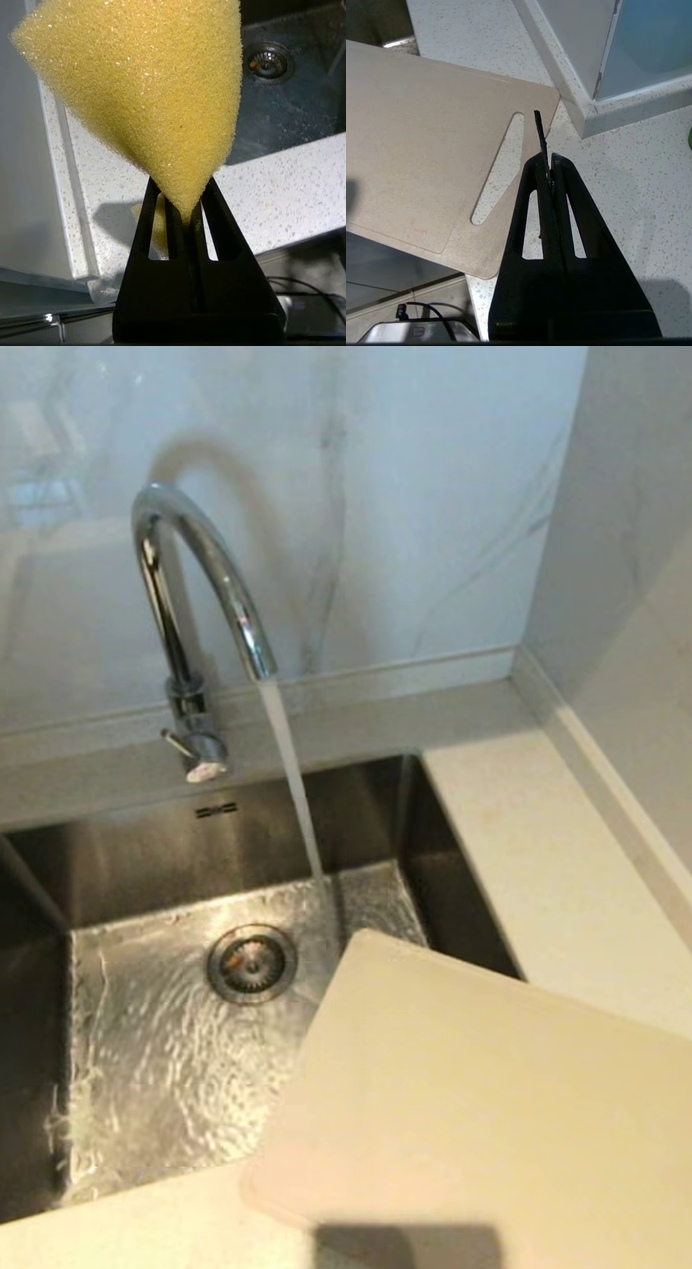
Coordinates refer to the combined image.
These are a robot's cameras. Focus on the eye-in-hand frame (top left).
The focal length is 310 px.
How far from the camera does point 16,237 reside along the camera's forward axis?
0.179 m

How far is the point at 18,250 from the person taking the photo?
0.580 feet

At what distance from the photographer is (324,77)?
67.8 cm

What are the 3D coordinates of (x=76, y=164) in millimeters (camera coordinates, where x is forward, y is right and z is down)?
(347, -110, -10)

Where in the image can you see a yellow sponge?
[144,86]

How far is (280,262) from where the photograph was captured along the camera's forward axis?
3.820 feet

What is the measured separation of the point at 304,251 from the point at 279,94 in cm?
74.1

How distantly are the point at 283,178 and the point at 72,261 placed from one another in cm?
23.5

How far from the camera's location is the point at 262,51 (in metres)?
0.704

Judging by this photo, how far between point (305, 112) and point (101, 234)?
0.504 m

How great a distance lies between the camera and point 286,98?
2.155 ft

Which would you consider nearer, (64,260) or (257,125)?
(64,260)

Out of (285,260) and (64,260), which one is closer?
(64,260)

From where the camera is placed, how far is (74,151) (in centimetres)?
35.4

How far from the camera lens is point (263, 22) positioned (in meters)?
0.729

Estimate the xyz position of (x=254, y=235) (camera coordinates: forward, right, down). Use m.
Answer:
(0.323, 0.083, 0.064)

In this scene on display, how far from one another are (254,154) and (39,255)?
0.479 meters

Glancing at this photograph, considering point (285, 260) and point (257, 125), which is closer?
point (257, 125)
